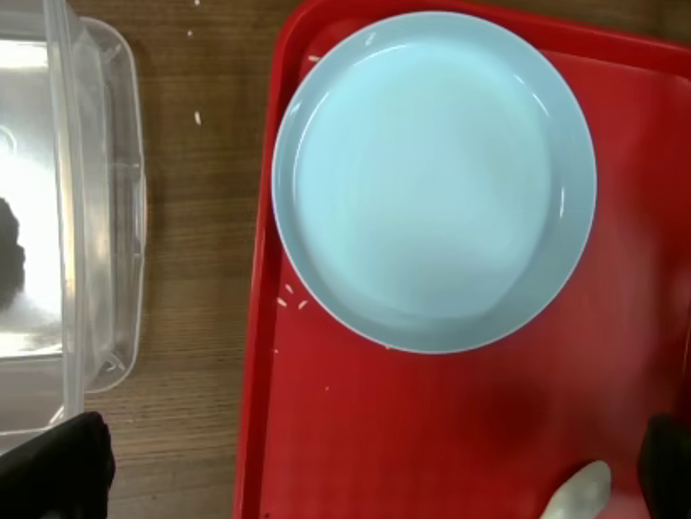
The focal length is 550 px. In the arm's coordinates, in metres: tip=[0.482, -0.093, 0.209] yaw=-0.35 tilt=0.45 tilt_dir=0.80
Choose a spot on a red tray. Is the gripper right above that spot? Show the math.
Red tray: at (290, 294)
Spot straight below the gripper: (302, 291)
Gap right in the image ≈ -0.007 m
Gap up in the image ≈ -0.001 m
Image right, in the arm's axes = (cos(yaw), sin(yaw)) = (cos(-0.35), sin(-0.35)) = (0.939, -0.343)
Image up, in the arm's axes = (-sin(yaw), cos(yaw)) = (0.343, 0.939)
Move = gap right × image right + gap up × image up = -0.007 × (0.939, -0.343) + (-0.001) × (0.343, 0.939) = (-0.007, 0.001) m
Goal = tip + move = (0.482, -0.093) + (-0.007, 0.001) = (0.475, -0.092) m
Distance to move = √((-0.007)² + 0.001²) = 0.007 m
Lined up (within 0.02 m)? 0.007 < 0.02, so yes
